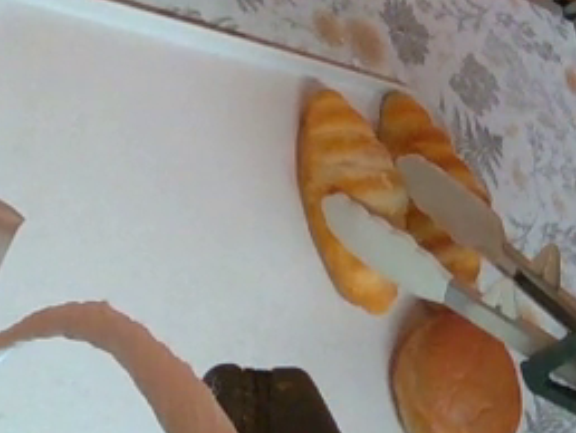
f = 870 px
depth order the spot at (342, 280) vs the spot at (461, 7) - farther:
spot at (461, 7)
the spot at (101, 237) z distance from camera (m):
0.439
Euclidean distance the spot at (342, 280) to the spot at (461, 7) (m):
0.334
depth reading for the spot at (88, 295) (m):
0.426
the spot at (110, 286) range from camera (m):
0.435
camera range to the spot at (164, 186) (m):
0.475
